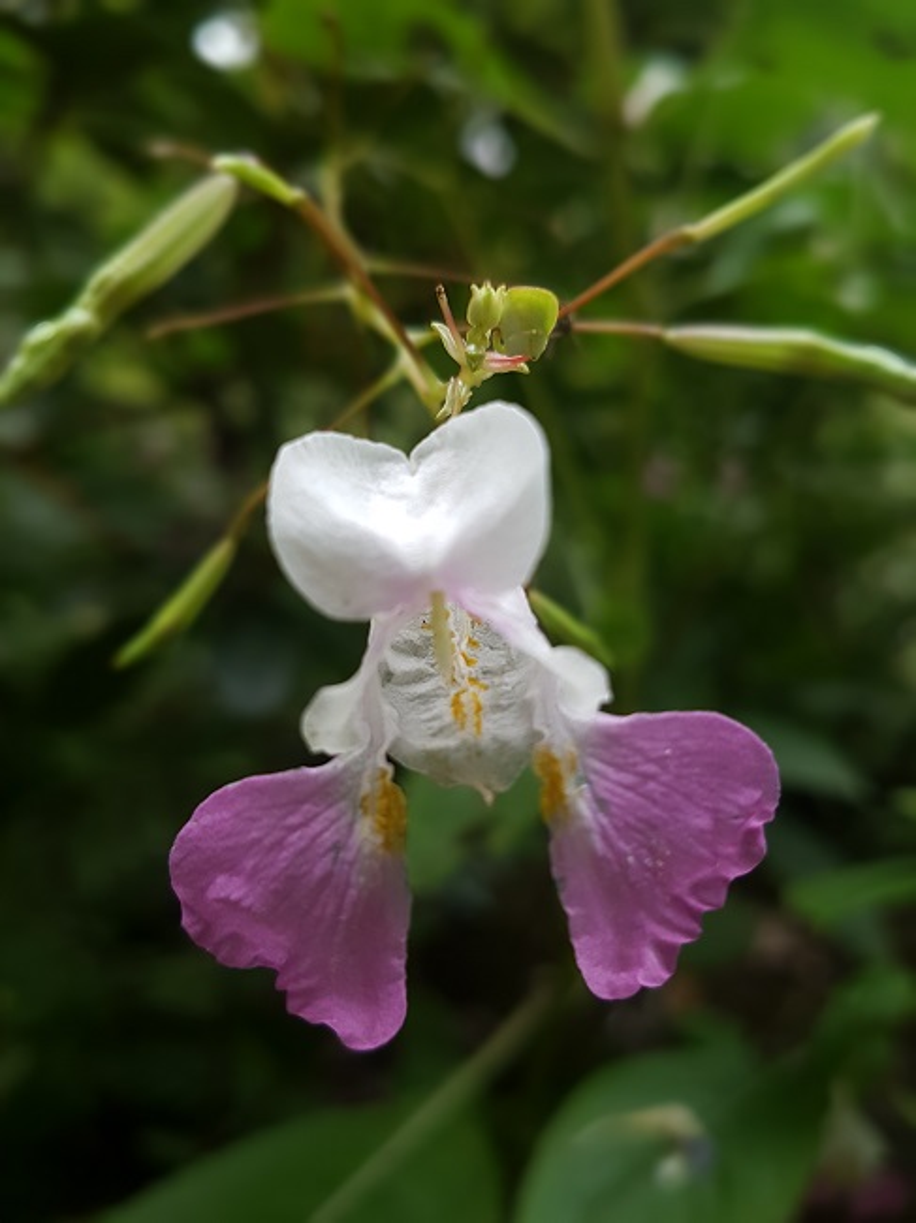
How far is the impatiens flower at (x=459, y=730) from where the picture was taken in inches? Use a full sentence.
Looking through the camera, the impatiens flower at (x=459, y=730) is about 4.1 in away.

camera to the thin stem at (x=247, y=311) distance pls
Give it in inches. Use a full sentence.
Looking through the camera, the thin stem at (x=247, y=311) is about 4.7 in away.

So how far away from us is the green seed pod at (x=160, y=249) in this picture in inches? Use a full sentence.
The camera's distance to the green seed pod at (x=160, y=249) comes out to 4.8 in.

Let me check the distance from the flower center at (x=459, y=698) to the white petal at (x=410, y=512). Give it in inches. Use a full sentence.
The flower center at (x=459, y=698) and the white petal at (x=410, y=512) sit about 0.5 in from each other.

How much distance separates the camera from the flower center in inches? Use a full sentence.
The flower center is at a depth of 4.1 in.

